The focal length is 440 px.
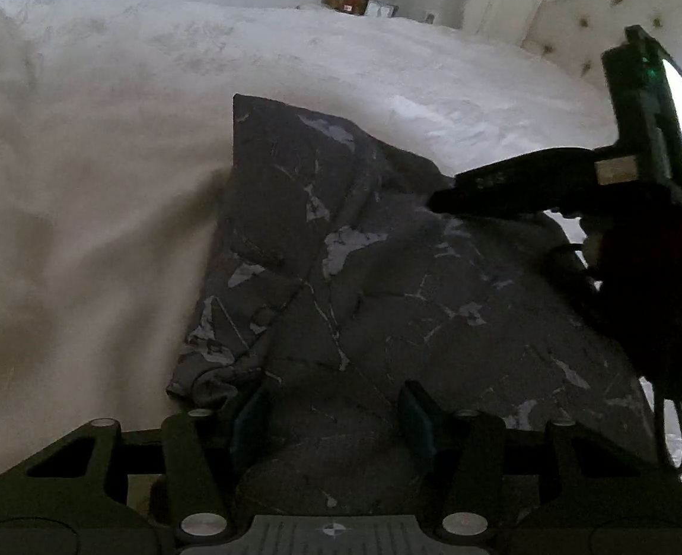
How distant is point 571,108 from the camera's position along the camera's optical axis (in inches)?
37.94

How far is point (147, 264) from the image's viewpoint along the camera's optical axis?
20.6cm

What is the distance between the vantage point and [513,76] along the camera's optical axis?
3.283 ft

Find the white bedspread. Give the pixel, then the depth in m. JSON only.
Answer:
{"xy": [42, 205], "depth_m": 0.204}

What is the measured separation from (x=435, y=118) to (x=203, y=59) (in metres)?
0.294

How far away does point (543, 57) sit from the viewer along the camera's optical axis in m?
1.349

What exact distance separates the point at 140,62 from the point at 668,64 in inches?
17.49

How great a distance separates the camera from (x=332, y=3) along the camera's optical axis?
154.5 centimetres

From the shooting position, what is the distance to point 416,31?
1.059m

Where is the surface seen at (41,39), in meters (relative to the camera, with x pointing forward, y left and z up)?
(0.341, 0.319, 0.259)

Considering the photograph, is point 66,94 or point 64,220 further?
point 66,94

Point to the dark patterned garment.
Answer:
[386, 300]

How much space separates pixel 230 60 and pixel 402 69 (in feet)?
1.095

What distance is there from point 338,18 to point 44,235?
0.896 metres

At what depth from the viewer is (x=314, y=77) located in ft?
1.657

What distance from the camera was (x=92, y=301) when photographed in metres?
0.178

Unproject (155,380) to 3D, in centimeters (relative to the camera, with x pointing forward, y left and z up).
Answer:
(16.0, 7.3, -4.0)

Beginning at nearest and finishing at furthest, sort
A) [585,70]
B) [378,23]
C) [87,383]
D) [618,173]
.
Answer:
[87,383] → [618,173] → [378,23] → [585,70]

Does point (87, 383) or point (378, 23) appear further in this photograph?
point (378, 23)
